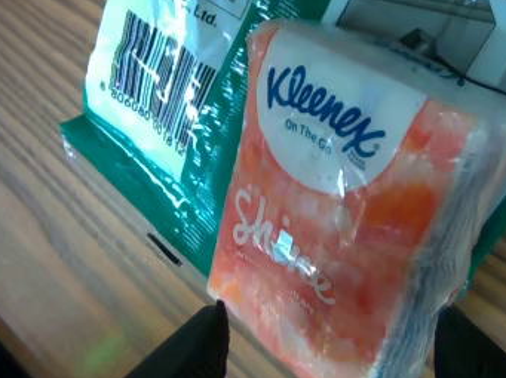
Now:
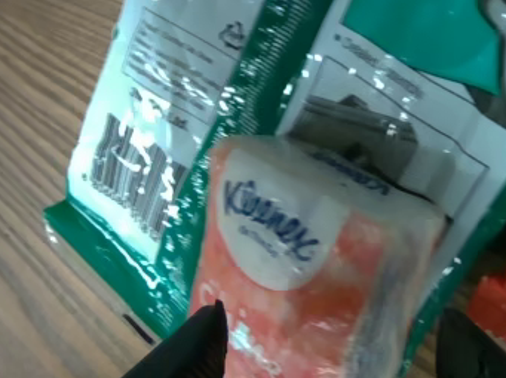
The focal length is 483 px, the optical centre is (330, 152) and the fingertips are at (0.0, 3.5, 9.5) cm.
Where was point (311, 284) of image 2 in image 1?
[373, 184]
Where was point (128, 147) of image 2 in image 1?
[150, 49]
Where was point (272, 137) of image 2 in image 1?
[318, 24]
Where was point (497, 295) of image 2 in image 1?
out of view
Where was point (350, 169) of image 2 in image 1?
[416, 57]
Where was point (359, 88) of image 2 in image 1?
out of view
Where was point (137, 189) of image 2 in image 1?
[160, 96]
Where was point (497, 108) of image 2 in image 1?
out of view
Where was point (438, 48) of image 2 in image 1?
out of view
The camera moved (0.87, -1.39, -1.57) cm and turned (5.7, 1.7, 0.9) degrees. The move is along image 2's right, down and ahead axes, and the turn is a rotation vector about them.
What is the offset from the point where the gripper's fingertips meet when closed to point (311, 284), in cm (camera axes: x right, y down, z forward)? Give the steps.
Same point in image 1: (373, 184)
Lens distortion: small
With the camera's turn undone = (373, 184) rotated by (-5.7, -1.7, -0.9) degrees = (360, 232)
Disparity in y = 232 - 284 = -52 px
Pixels from centre = 232 - 152 = 80 px
Depth = (focal length * move down - pixels from centre * move ahead) / disparity = (483 * (-1.39) - 80 * (-1.57)) / (-52) = (-671.37 - (-125.6)) / (-52) = -545.77 / (-52) = 10.5 cm
Right of the camera = (x - centre x) * depth / focal length = (311 - 330) * 10.5 / 483 = -0.4 cm
Down from the camera = (y - centre y) * depth / focal length = (284 - 152) * 10.5 / 483 = 2.9 cm
From the fingertips = (right, down, depth) - fingertips = (-0.4, 2.9, 10.5) - (0.0, 3.5, 9.5) = (-0.4, -0.6, 1.0) cm
Between the fingers? maybe
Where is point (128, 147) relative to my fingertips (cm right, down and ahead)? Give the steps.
Same point in image 1: (150, 49)
Lens distortion: small
With the camera's turn undone = (150, 49) rotated by (-5.7, -1.7, -0.9) degrees = (135, 100)
Disparity in y = 100 - 147 = -47 px
Pixels from centre = 100 - 152 = -52 px
Depth = (focal length * move down - pixels from centre * move ahead) / disparity = (483 * (-1.39) - (-52) * (-1.57)) / (-47) = (-671.37 - 81.64) / (-47) = -753.01 / (-47) = 16.0 cm
Right of the camera = (x - centre x) * depth / focal length = (128 - 330) * 16.0 / 483 = -6.7 cm
Down from the camera = (y - centre y) * depth / focal length = (147 - 152) * 16.0 / 483 = -0.2 cm
From the fingertips = (right, down, depth) - fingertips = (-6.7, -0.2, 16.0) - (0.0, 3.5, 9.5) = (-6.7, -3.7, 6.5) cm
Between the fingers? no
